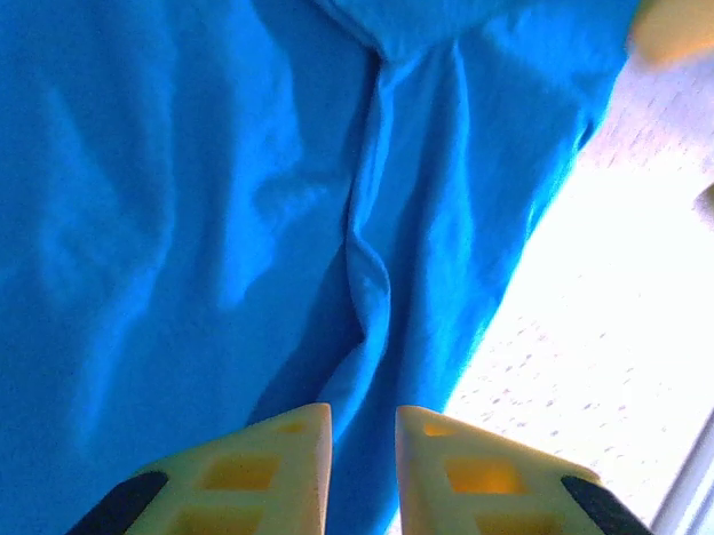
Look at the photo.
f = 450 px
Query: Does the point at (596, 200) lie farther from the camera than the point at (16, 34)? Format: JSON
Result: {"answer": true}
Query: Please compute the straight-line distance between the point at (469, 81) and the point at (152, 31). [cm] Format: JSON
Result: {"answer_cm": 11.7}
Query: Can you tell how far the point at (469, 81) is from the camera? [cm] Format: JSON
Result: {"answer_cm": 17.8}
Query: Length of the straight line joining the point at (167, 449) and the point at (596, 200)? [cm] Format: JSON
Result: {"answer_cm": 22.1}
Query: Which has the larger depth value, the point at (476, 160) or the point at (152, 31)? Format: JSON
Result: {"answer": "point at (476, 160)"}
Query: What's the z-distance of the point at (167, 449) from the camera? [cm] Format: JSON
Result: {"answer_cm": 16.1}
